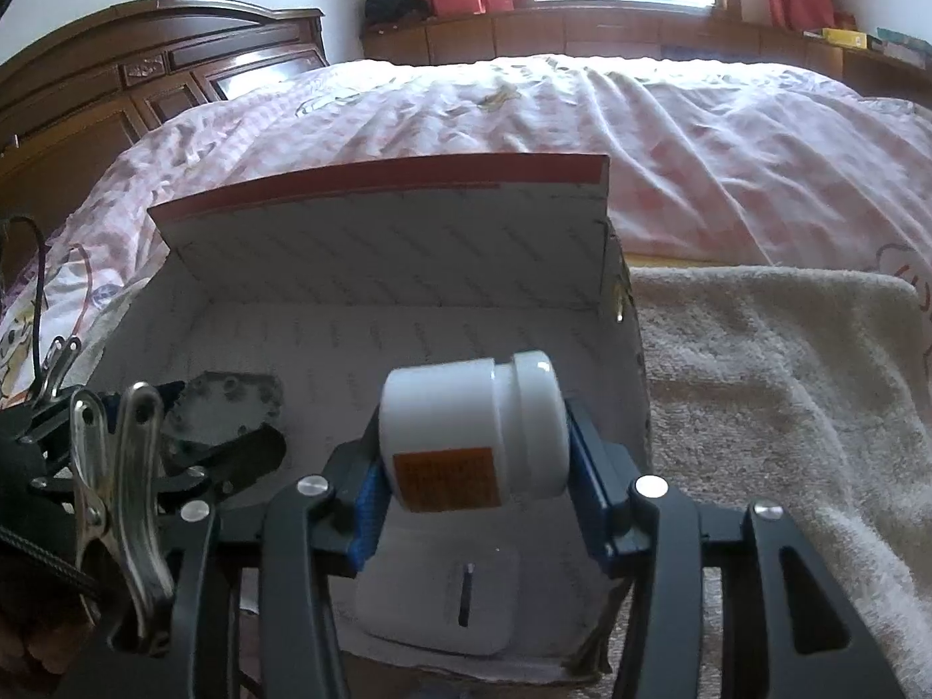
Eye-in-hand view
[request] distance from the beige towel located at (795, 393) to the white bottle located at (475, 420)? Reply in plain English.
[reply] They're about 16cm apart.
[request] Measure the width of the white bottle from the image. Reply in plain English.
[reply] Just about 4cm.
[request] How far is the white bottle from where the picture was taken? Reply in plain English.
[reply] Maybe 9cm.
